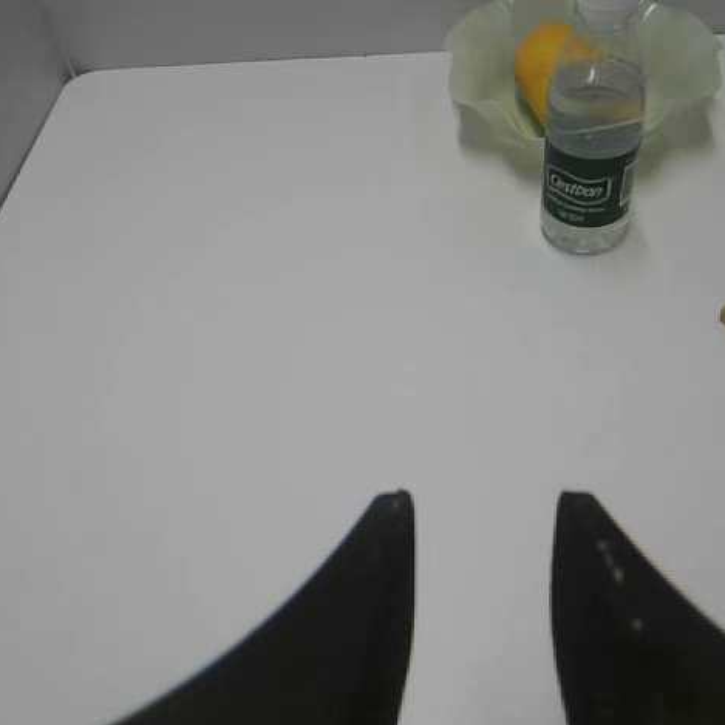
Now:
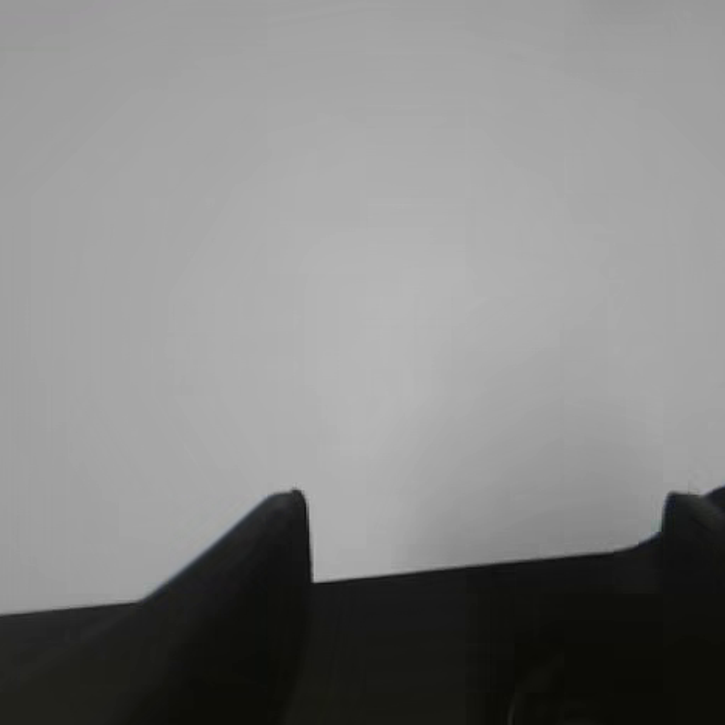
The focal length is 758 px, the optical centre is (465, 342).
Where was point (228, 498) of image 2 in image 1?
hidden
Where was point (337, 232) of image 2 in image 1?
[362, 459]
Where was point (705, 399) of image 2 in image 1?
[724, 619]
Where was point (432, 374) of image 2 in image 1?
[447, 592]
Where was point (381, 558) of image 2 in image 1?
out of view
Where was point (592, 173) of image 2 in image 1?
[595, 410]
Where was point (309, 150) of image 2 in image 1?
[342, 392]
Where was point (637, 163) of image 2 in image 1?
[635, 401]
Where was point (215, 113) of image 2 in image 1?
[263, 363]
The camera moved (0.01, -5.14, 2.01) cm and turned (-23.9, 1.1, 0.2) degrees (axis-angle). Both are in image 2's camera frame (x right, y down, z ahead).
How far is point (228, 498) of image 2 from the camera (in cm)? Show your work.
In image 1: hidden, so can't triangulate
Estimated depth: about 33.0 cm
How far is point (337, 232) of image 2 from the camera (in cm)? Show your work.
In image 1: (362, 459)
Lens distortion: small
Without the rotation = (362, 459) rotated by (23.9, -1.1, -0.2) degrees = (344, 137)
Shift in y = 137 - 232 = -95 px
Pixels from centre = 137 - 342 = -205 px
Depth = (focal length * move down - pixels from centre * move ahead) / shift = (758 * (-5.14) - (-205) * 2.01) / (-95) = (-3896.12 - (-412.05)) / (-95) = -3484.07 / (-95) = 36.7 cm
